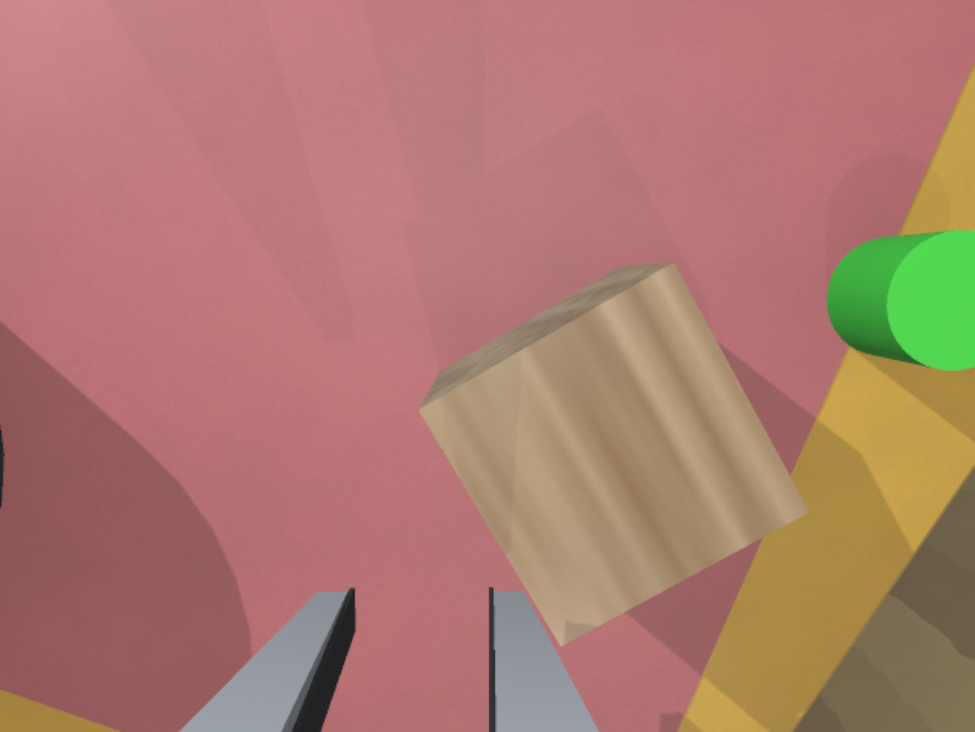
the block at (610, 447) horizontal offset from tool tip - right by 25 mm
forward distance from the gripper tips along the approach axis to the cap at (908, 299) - 29 mm
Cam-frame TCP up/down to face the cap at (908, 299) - up
